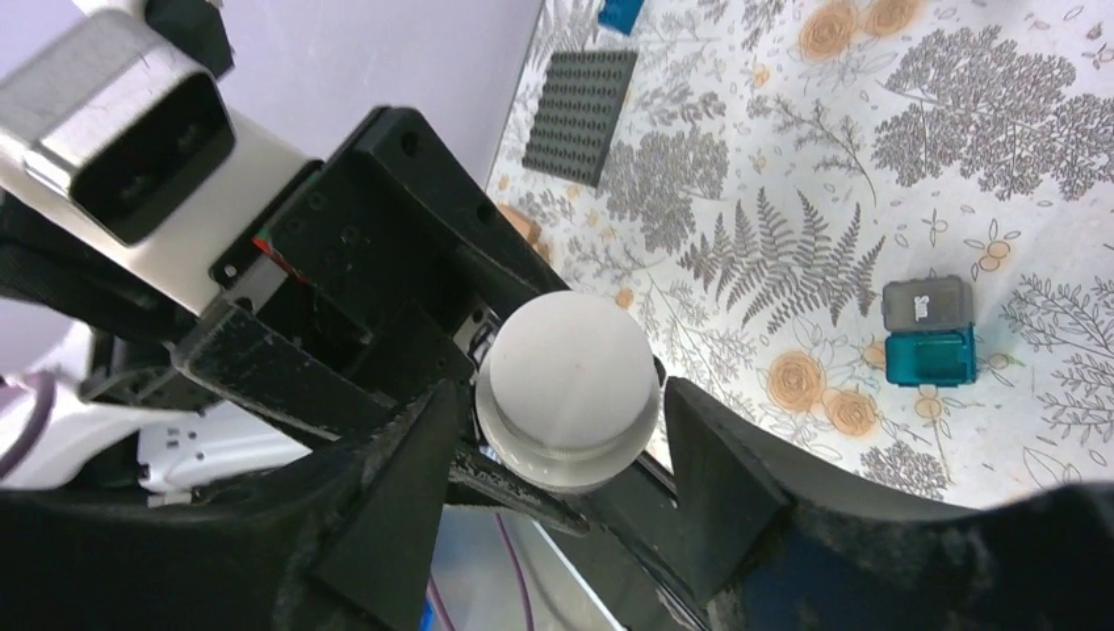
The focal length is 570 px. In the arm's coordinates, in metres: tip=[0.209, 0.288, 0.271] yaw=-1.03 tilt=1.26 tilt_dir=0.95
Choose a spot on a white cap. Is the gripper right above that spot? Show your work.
White cap: at (566, 381)
Where the gripper would land: (559, 391)
Gap right in the image ~ 0.015 m
Gap up in the image ~ 0.002 m
Image right, in the arm's axes = (cos(yaw), sin(yaw)) = (cos(-1.03), sin(-1.03)) = (0.515, -0.857)
Image up, in the arm's axes = (-sin(yaw), cos(yaw)) = (0.857, 0.515)
Move = gap right * image right + gap up * image up = 0.015 * (0.515, -0.857) + 0.002 * (0.857, 0.515) = (0.009, -0.012) m
New position = tip + move = (0.209, 0.288) + (0.009, -0.012) = (0.218, 0.276) m
Length of the move = sqrt(0.009**2 + (-0.012)**2) = 0.015 m
Lined up (within 0.02 m)? 0.015 < 0.02, so yes
